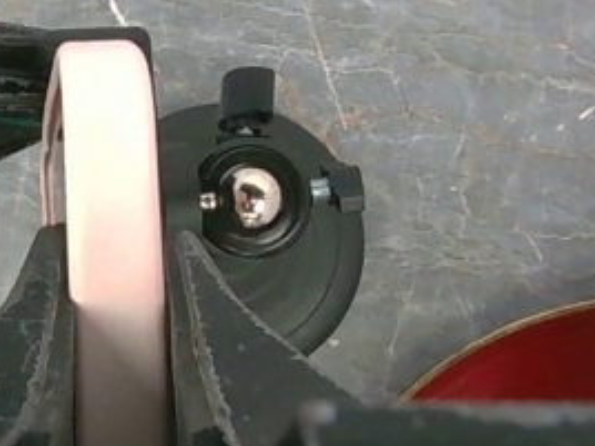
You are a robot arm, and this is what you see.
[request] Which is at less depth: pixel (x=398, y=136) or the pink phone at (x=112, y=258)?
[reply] The pink phone at (x=112, y=258)
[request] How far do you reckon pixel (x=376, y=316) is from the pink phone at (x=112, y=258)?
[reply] 28.0 centimetres
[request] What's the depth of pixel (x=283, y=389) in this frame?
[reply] 8.4 centimetres
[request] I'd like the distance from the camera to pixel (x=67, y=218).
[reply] 10.6 centimetres
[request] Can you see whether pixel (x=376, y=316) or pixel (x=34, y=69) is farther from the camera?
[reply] Pixel (x=376, y=316)
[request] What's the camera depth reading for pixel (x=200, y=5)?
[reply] 39.5 centimetres
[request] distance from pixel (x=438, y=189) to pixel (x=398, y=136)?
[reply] 2.8 centimetres
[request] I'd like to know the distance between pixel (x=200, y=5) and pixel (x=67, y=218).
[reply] 30.6 centimetres
